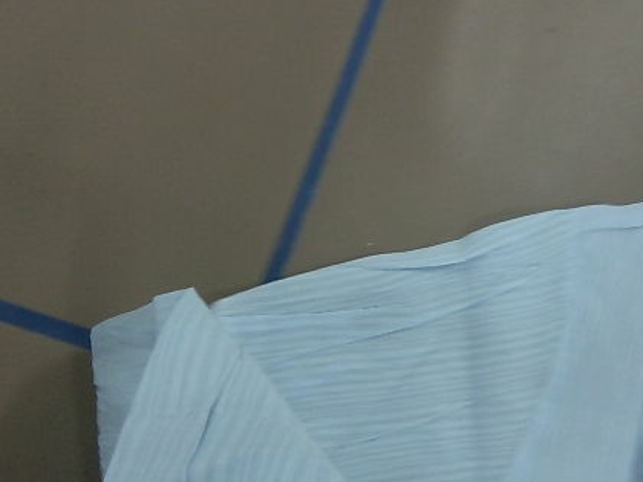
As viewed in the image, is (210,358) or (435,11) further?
(435,11)

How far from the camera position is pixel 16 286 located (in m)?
0.364

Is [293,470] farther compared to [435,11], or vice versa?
[435,11]

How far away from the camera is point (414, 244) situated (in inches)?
16.36

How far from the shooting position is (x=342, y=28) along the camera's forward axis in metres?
0.442

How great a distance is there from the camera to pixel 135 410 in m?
0.298

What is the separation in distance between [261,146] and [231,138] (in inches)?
0.66

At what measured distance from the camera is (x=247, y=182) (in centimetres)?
40.3

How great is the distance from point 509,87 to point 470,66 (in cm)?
2.9

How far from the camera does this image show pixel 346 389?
38.4cm

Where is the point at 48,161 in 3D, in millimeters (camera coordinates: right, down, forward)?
(-144, -42, 383)

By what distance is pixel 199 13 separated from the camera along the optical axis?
0.424m

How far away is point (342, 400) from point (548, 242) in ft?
0.530

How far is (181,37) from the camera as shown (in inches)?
16.43

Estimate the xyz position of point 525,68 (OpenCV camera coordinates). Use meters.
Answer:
(0.135, -0.114, 0.466)

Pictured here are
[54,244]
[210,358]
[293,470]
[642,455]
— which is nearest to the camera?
[293,470]

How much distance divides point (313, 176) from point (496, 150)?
0.397ft

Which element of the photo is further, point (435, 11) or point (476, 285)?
point (435, 11)

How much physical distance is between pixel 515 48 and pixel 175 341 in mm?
300

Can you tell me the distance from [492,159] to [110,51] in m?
0.234

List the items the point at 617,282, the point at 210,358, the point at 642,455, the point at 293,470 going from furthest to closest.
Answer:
1. the point at 617,282
2. the point at 642,455
3. the point at 210,358
4. the point at 293,470

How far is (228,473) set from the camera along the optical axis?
280mm

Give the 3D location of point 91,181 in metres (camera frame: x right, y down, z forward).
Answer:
(-0.122, -0.032, 0.385)
